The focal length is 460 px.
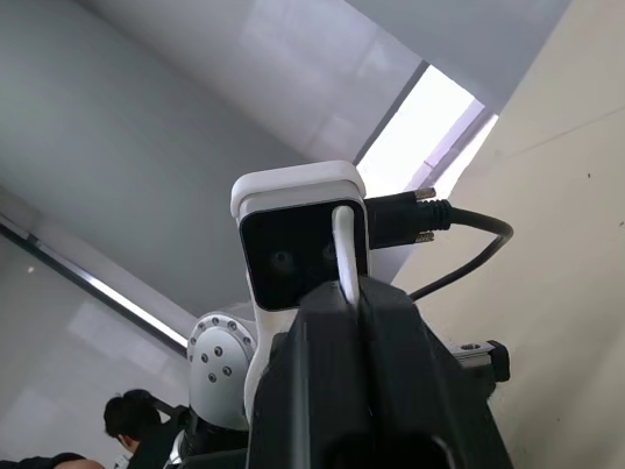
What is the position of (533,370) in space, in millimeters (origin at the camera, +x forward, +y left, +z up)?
(275, -133, -82)

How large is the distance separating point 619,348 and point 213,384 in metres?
0.213

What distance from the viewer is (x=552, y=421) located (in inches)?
9.26

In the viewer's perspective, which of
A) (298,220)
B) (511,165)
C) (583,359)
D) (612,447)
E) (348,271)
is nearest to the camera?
(348,271)

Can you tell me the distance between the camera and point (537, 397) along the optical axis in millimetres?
258

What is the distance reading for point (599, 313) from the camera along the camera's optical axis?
9.96 inches

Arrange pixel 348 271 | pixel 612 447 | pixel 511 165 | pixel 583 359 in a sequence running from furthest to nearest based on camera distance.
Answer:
pixel 511 165 > pixel 583 359 > pixel 612 447 > pixel 348 271

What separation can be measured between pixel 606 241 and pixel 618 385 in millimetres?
108

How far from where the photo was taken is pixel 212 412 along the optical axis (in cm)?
25.9

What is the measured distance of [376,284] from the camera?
0.287ft

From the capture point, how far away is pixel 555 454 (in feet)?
0.720

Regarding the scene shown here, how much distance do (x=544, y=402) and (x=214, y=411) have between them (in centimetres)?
18.4

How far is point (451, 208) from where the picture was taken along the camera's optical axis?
0.567 ft

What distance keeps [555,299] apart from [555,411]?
0.275ft

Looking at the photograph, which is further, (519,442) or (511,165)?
(511,165)

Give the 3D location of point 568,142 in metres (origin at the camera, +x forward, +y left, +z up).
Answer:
(0.433, -0.240, 0.086)

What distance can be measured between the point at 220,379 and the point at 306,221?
5.61 inches

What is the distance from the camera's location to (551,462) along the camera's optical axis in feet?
0.720

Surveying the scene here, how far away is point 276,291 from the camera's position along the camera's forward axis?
0.526 feet

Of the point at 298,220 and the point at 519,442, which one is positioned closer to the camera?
the point at 298,220

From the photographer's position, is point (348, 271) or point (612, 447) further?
point (612, 447)

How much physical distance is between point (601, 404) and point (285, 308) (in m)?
0.163

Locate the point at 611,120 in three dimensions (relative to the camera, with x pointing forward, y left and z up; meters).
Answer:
(0.380, -0.247, 0.094)
